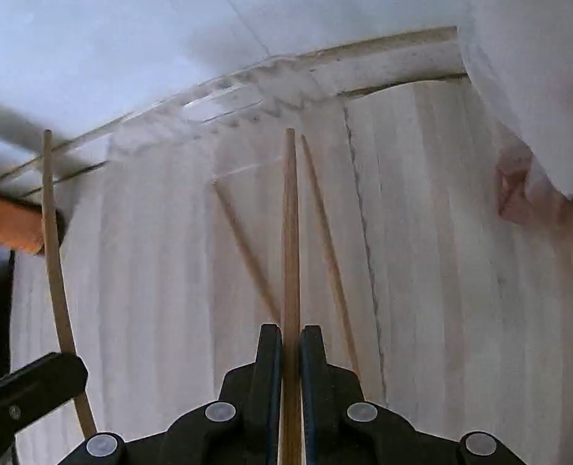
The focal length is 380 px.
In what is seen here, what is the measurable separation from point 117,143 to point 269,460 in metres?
0.33

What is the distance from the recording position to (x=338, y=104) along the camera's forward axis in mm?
288

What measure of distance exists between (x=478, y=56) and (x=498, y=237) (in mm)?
121

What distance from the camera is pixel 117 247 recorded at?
1.153 feet

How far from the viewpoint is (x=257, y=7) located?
0.625ft

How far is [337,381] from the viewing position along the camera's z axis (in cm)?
9.1

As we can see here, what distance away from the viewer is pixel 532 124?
5.74 inches

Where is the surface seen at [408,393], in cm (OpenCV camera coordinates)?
(7.8, 10.4, 22.4)

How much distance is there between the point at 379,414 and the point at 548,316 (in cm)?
19.0

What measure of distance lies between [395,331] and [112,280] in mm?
263

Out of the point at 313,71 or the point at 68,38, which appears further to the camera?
the point at 313,71

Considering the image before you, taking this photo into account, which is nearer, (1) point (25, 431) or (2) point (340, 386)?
(2) point (340, 386)

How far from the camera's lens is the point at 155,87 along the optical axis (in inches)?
10.15

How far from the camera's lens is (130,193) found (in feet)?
1.18

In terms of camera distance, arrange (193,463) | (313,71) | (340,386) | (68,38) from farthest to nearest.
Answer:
1. (313,71)
2. (68,38)
3. (340,386)
4. (193,463)

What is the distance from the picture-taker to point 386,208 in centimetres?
25.7

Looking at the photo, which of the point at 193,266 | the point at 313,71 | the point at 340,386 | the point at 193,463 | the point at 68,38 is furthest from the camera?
the point at 193,266

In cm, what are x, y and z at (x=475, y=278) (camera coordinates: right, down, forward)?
(12.0, 2.9, 22.4)

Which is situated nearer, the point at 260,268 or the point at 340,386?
the point at 340,386

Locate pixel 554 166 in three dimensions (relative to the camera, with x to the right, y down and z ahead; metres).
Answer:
(0.125, -0.032, 0.147)

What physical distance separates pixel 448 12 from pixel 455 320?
0.625 feet

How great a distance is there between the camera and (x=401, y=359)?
0.758 ft

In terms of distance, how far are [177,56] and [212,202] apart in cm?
12.8
